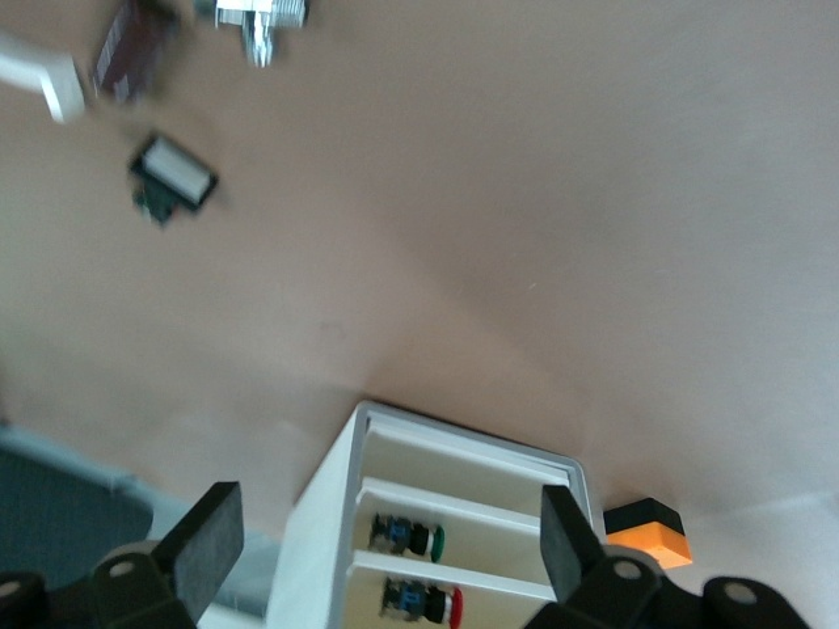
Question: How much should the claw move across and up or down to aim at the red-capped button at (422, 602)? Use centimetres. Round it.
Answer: Right by 1 cm, down by 24 cm

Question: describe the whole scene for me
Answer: Two black gripper fingers reach in from the bottom edge over a plain beige-brown surface. Between them is a white compartmented bin holding a couple of push-button parts, with an orange and black block off to the right. A few blurry small parts, including a shiny metal one, sit at the upper left, and something dark with a pale blue-grey rim is at the lower left.

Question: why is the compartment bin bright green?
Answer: It isn't green, the bin is white with a grey rim.

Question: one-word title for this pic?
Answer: Workbench

